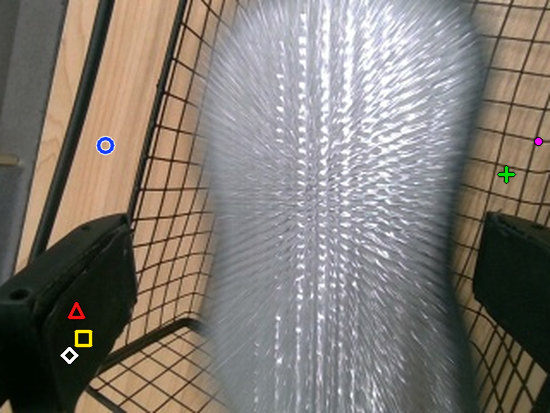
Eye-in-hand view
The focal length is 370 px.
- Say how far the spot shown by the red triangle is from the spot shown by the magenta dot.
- About 18.2 centimeters.
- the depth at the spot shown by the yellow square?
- About 6.6 centimeters.
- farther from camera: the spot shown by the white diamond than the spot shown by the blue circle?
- Nope.
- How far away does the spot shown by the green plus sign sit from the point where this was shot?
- About 16.5 centimeters.
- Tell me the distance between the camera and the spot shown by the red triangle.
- About 6.4 centimeters.
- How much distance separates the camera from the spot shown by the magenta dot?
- About 16.1 centimeters.
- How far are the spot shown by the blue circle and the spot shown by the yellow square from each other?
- About 22.0 centimeters.
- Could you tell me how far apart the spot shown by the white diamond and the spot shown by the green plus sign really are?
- About 17.5 centimeters.
